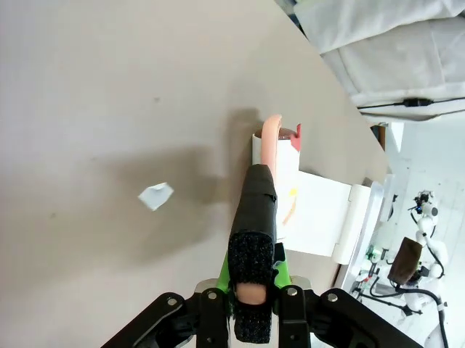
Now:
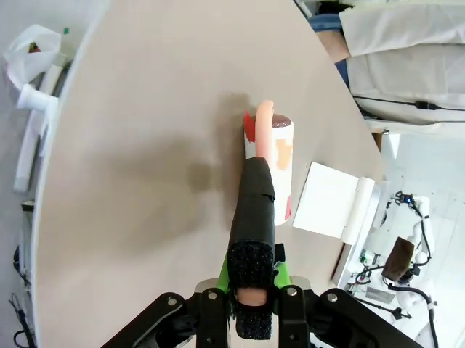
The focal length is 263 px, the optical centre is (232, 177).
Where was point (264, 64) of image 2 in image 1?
[208, 54]
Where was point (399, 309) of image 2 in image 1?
[408, 308]
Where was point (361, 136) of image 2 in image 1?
[358, 132]
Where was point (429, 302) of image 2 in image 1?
[438, 303]
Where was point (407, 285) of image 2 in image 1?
[416, 286]
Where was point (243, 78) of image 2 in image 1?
[175, 75]
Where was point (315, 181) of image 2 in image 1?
[298, 192]
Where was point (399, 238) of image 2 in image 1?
[405, 239]
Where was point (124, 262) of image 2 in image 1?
[44, 309]
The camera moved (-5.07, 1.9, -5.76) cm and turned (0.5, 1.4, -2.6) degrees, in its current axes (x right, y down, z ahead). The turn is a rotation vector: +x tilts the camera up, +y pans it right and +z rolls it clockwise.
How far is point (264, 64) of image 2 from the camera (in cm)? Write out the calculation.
Match in image 1: (208, 54)
Lens distortion: too large to triangulate
Estimated depth ≈ 24.4 cm
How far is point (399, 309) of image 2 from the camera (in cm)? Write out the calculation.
Match in image 1: (408, 308)
Lens distortion: too large to triangulate
Estimated depth ≈ 199.9 cm
